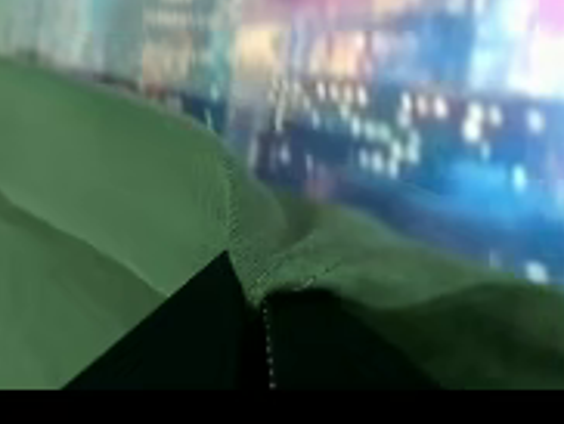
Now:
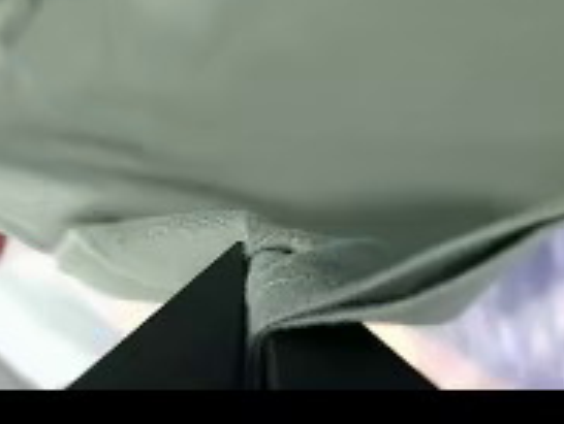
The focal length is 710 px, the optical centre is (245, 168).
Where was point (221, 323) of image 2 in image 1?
on the gripper
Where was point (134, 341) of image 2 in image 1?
on the gripper
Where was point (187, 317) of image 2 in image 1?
on the gripper
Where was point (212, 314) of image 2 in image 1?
on the gripper
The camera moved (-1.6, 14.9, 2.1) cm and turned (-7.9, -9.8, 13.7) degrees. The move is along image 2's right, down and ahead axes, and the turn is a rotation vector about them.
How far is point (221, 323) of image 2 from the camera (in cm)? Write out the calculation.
Match in image 1: it moves with the camera, so can't triangulate
Estimated depth ≈ 14.4 cm
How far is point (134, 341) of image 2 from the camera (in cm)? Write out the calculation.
Match in image 1: it moves with the camera, so can't triangulate
Estimated depth ≈ 13.5 cm
